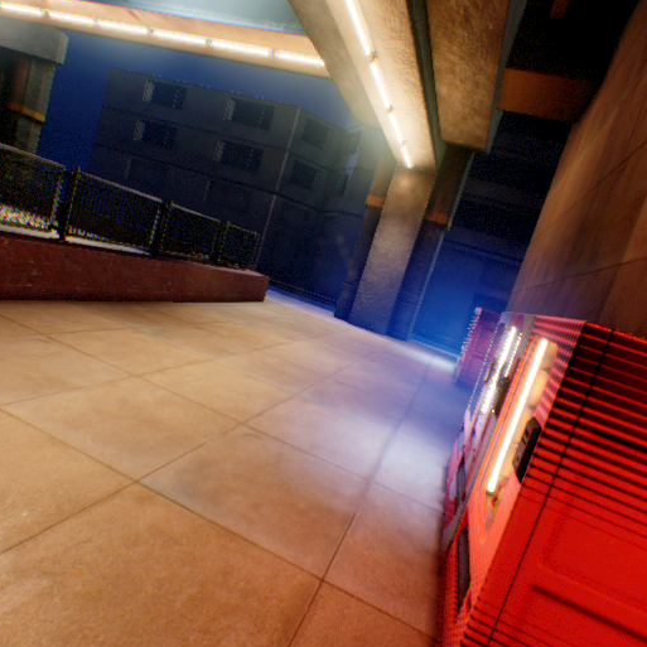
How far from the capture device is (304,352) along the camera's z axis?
8.68 metres

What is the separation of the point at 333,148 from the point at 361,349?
75.3 ft

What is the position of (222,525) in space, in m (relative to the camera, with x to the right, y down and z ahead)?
(-0.69, 1.40, 2.85)

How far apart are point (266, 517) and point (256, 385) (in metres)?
2.87

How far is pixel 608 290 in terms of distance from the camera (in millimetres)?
3946

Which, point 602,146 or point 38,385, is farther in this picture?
point 602,146

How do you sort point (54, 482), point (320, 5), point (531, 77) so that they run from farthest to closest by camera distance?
point (531, 77), point (320, 5), point (54, 482)

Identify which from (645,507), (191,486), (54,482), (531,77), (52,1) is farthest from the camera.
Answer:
(52,1)

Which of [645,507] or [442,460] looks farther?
[442,460]

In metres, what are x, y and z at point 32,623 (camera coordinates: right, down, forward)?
(-1.31, 1.36, 1.90)

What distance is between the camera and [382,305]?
15101mm

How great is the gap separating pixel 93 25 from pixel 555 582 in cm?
2031

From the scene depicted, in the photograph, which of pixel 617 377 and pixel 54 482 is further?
pixel 54 482

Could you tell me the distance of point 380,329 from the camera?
15.2 meters

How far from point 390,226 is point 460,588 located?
13.8 metres

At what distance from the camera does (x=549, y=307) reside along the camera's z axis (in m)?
6.35

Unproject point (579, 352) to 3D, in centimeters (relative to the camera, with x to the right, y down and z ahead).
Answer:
(107, 12, 163)

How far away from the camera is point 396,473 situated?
14.3 ft

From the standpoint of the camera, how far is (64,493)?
274 cm

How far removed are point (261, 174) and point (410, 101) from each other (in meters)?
21.1

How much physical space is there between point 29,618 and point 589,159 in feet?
30.5

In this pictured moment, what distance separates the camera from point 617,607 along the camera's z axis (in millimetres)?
1619

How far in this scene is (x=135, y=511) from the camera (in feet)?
9.05
